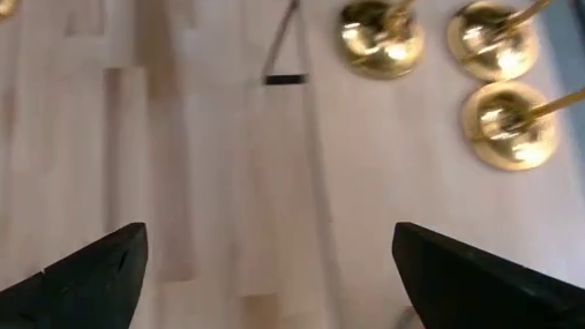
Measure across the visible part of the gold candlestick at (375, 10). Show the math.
Real span ~ 5.4 cm
Endpoints: (349, 3), (418, 23)
Span in pixels = sqrt((418 - 349)**2 + (23 - 3)**2) = 72 px
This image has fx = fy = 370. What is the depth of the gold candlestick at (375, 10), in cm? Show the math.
Distance = focal length * real span / span in pixels = 370 * 5.4 / 72 = 27.8 cm
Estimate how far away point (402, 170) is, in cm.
25.8
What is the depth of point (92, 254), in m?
0.08
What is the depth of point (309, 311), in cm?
37.4
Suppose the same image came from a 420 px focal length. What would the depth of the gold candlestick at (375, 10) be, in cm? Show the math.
Distance = focal length * real span / span in pixels = 420 * 5.4 / 72 = 31.5 cm
